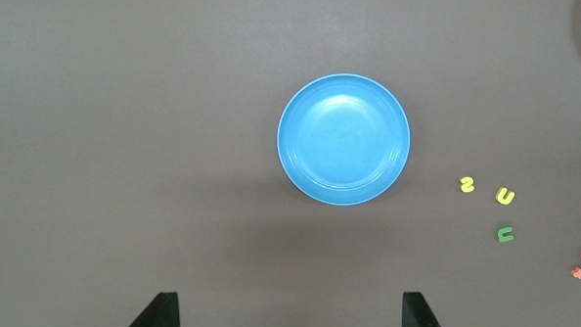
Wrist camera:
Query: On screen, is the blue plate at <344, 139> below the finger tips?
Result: no
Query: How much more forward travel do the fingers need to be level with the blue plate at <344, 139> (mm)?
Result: approx. 424 mm
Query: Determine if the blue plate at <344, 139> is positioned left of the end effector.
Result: no
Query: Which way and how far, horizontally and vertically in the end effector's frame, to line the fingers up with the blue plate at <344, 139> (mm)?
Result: right: 54 mm / up: 52 mm
